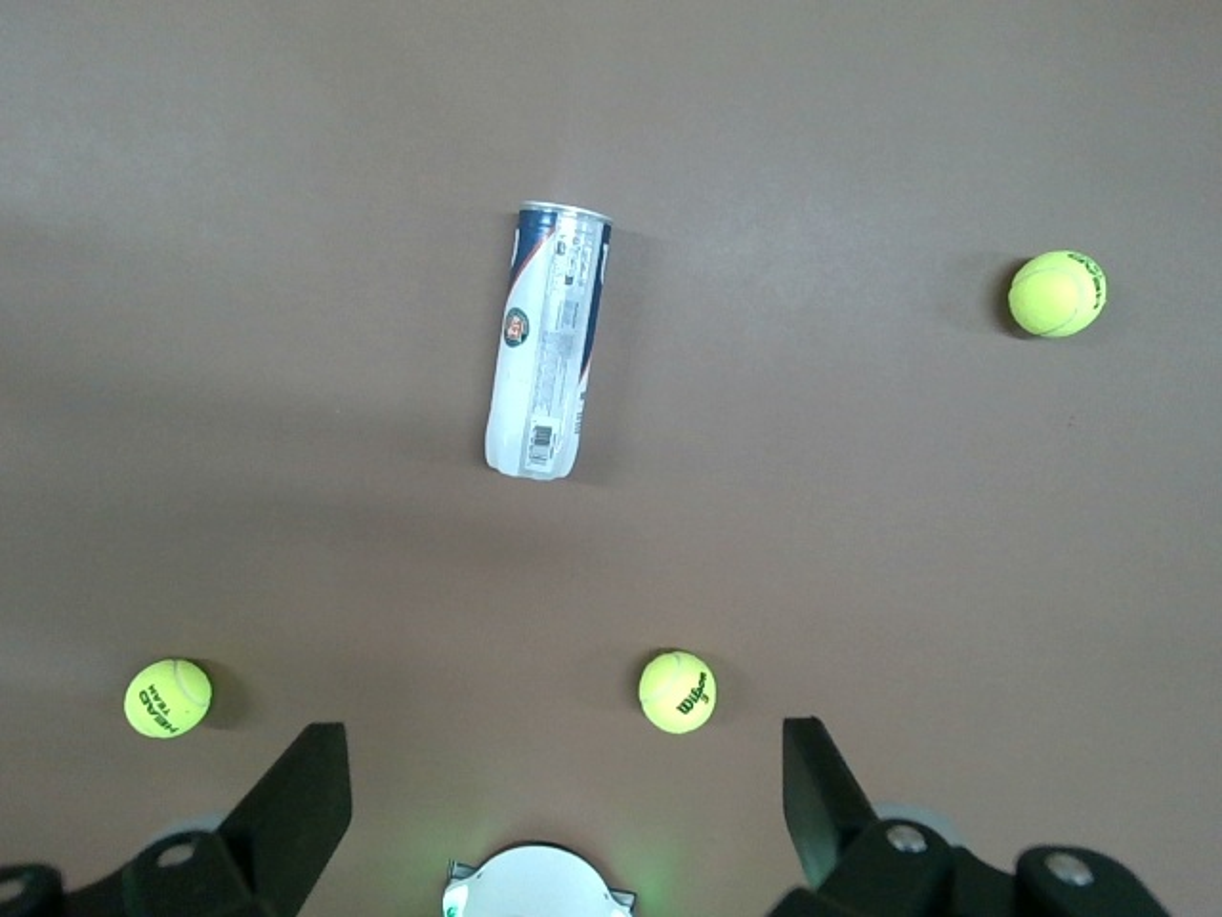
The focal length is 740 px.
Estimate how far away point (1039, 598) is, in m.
0.668
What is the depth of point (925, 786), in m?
0.707
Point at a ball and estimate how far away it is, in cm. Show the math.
Location: (1058, 291)
Opposite edges: (1057, 251), (1057, 337)
Size in the image = 337 - 251 = 86 px
Physical size: about 6.6 cm
Depth = focal length * physical size / size in the image = 740 * 6.6 / 86 = 56.8 cm
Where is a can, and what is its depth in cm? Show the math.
Location: (562, 243)
Opposite edges: (526, 476), (566, 206)
Size in the image = sqrt((566 - 526)^2 + (476 - 206)^2) = 273 px
Physical size: about 20.7 cm
Depth = focal length * physical size / size in the image = 740 * 20.7 / 273 = 56.1 cm
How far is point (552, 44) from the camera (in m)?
0.585
